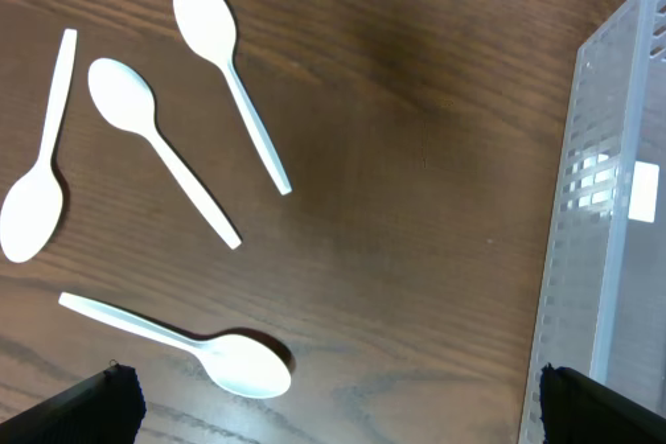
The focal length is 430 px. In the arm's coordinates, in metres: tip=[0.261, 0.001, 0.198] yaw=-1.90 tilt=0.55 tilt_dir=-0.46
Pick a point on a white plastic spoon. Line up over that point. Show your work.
White plastic spoon: at (123, 98)
Where the gripper would land: (309, 313)
Gap right in the image ~ -0.133 m
Gap up in the image ~ 0.149 m
Image right, in the arm's axes = (cos(yaw), sin(yaw)) = (cos(-1.90), sin(-1.90)) = (-0.323, -0.946)
Image up, in the arm's axes = (-sin(yaw), cos(yaw)) = (0.946, -0.323)
Move = gap right * image right + gap up * image up = -0.133 * (-0.323, -0.946) + 0.149 * (0.946, -0.323) = (0.184, 0.078) m
New position = tip + move = (0.261, 0.001) + (0.184, 0.078) = (0.445, 0.079) m
Length of the move = sqrt(0.184**2 + 0.078**2) = 0.200 m
Lined up to begin with (within 0.02 m)? 0.200 >= 0.02, so no
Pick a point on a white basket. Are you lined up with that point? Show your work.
White basket: at (645, 319)
Where the gripper would land: (309, 313)
Gap right in the image ~ 0.250 m
Gap up in the image ~ -0.004 m
Image right, in the arm's axes = (cos(yaw), sin(yaw)) = (cos(-1.90), sin(-1.90)) = (-0.323, -0.946)
Image up, in the arm's axes = (-sin(yaw), cos(yaw)) = (0.946, -0.323)
Move = gap right * image right + gap up * image up = 0.250 * (-0.323, -0.946) + (-0.004) * (0.946, -0.323) = (-0.085, -0.235) m
New position = tip + move = (0.261, 0.001) + (-0.085, -0.235) = (0.176, -0.234) m
Length of the move = sqrt((-0.085)**2 + (-0.235)**2) = 0.250 m
Lined up (within 0.02 m)? 0.250 >= 0.02, so no
